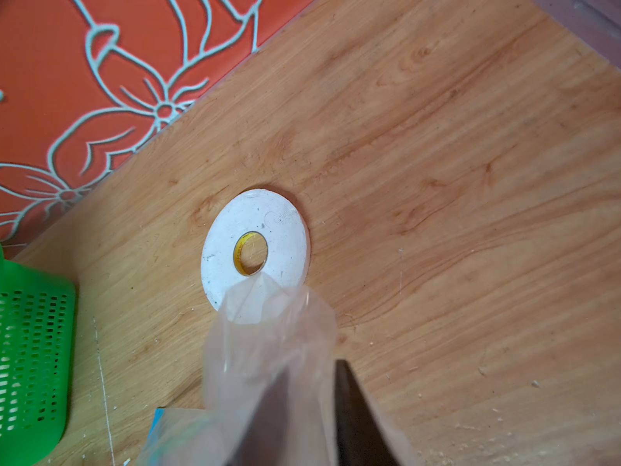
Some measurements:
### How far must the arm move sideways so the gripper is aligned with the green basket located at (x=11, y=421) in cm? Reply in plain English.
Around 30.8 cm left.

### Compute the distance along the gripper's forward axis from the finger tips to the white tape roll. I need it in cm. Reply in plain English.
18.0 cm more.

### camera to the green basket distance pls
I need it in cm. Reply in plain English.
Somewhere near 26.5 cm.

